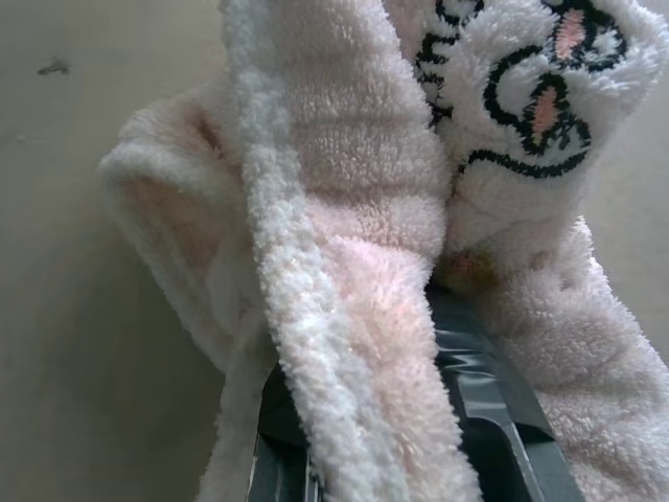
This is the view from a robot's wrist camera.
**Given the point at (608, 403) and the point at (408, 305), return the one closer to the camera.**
The point at (408, 305).

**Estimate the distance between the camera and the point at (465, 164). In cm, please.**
7.0 centimetres.

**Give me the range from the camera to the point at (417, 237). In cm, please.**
6.3 centimetres.

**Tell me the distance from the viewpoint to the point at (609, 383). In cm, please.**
7.9 centimetres.

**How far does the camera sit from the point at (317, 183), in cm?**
6.2 centimetres.

